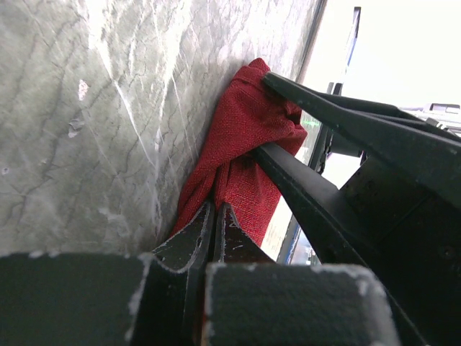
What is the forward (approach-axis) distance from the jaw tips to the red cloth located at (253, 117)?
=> 3.2 centimetres
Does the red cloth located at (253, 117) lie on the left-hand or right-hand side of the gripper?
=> right
